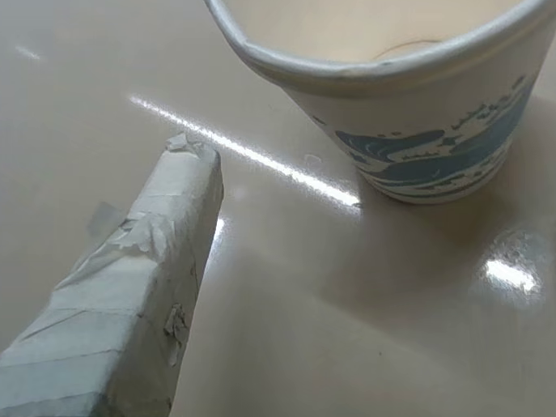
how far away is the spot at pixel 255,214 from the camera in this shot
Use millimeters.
173 mm
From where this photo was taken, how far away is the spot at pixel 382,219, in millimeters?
157 mm
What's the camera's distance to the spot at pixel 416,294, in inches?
5.8 in
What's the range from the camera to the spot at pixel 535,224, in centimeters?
14.1 cm
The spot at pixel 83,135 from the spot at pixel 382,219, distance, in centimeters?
11.8 cm
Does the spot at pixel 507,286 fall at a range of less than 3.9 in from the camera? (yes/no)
no
